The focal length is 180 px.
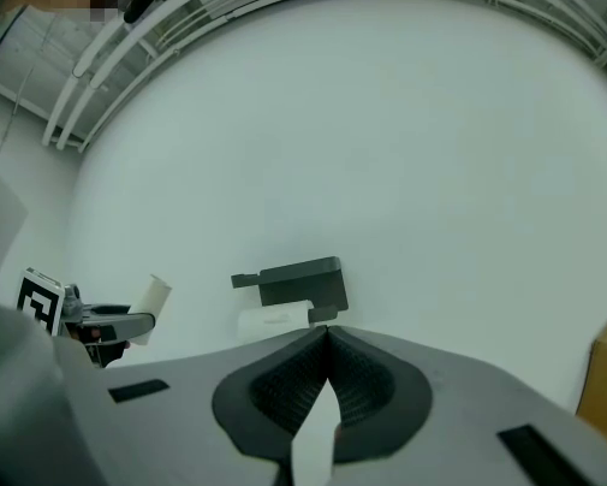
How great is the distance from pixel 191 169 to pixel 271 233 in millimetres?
354

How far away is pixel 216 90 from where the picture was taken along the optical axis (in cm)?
52.6

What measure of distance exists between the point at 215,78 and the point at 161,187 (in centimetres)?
48.8

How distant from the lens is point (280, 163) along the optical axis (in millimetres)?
398

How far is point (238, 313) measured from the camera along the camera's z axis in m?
0.387

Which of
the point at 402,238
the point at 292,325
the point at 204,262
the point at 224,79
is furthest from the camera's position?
the point at 224,79

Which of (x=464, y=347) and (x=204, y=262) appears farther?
(x=204, y=262)

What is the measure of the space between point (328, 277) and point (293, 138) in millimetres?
328

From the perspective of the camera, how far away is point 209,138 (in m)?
0.484

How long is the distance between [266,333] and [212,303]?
0.775ft

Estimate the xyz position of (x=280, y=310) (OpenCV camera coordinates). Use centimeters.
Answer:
(-3.3, 9.7, 25.2)

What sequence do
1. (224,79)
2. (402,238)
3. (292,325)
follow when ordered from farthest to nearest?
1. (224,79)
2. (402,238)
3. (292,325)

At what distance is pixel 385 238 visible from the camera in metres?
0.318

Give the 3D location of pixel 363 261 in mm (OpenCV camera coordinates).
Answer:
(112, 36, 326)

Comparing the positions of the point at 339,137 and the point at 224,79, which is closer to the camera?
the point at 339,137

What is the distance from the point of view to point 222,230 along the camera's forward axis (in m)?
0.420

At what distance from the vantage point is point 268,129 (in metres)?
0.423

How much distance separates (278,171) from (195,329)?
0.446 meters

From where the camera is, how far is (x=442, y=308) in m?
0.274

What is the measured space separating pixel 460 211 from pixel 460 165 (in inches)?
4.24

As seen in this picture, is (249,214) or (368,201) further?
(249,214)

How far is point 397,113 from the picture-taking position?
33.4cm

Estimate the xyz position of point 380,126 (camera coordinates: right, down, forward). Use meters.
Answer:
(0.170, -0.265, 0.342)
